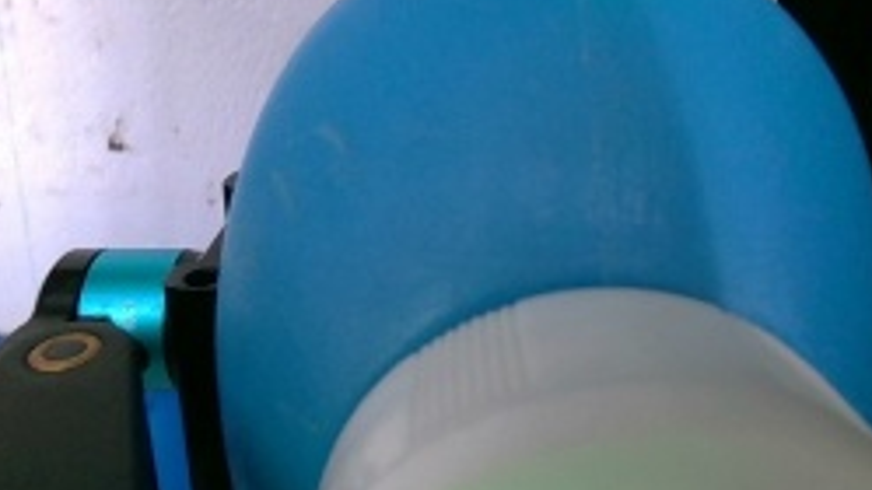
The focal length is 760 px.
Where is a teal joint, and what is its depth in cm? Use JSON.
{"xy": [120, 299], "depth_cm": 9.9}
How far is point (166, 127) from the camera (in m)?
0.300
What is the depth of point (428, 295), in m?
0.075
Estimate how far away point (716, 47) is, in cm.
8.4
